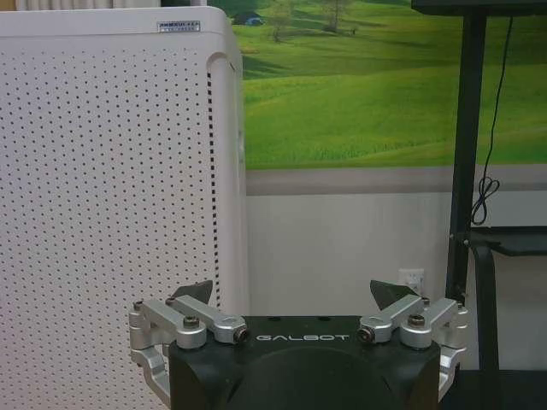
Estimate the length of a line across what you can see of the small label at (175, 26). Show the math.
True size ≈ 6.9 cm
Endpoints: (157, 26), (200, 26)
Apparent size = 200 - 157 = 43 px
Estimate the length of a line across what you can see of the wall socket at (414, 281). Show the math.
True size ≈ 7.9 cm
Endpoints: (398, 281), (423, 281)
Apparent size = 423 - 398 = 25 px
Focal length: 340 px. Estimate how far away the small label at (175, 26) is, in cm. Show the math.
Distance = focal length × true size / apparent size = 340 × 6.9 / 43 = 54.6 cm
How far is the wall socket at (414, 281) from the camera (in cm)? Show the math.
Distance = focal length × true size / apparent size = 340 × 7.9 / 25 = 107.4 cm
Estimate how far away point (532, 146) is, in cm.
103.4
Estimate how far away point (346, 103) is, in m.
1.040
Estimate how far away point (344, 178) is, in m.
1.079
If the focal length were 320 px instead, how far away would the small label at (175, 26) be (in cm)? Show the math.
Distance = focal length × true size / apparent size = 320 × 6.9 / 43 = 51.3 cm
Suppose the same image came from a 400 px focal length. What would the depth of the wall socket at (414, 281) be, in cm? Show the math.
Distance = focal length × true size / apparent size = 400 × 7.9 / 25 = 126.4 cm
